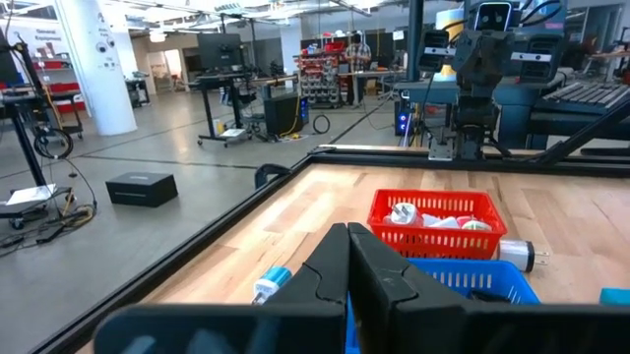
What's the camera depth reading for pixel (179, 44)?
539.9 centimeters.
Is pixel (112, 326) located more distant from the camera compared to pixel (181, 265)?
No.
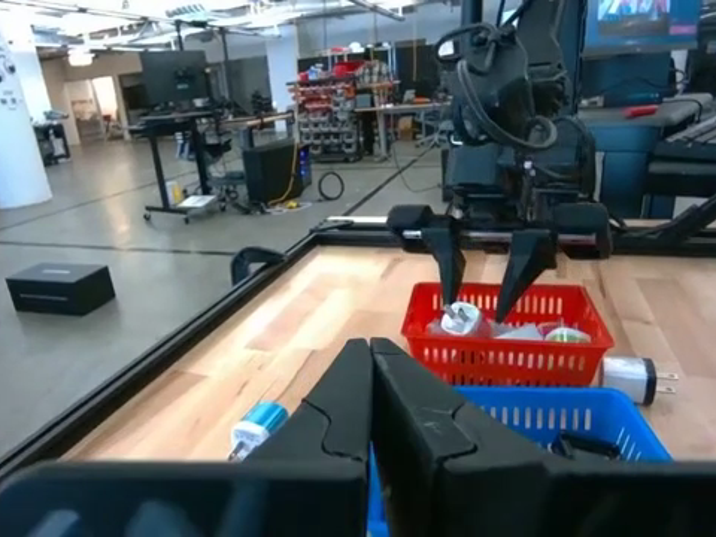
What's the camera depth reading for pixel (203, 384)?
43.2 centimeters.
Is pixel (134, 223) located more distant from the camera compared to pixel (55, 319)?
Yes.
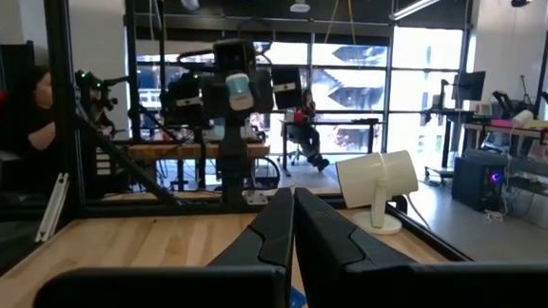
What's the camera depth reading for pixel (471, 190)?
318.9 centimeters.
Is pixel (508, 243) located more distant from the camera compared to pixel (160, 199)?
Yes.
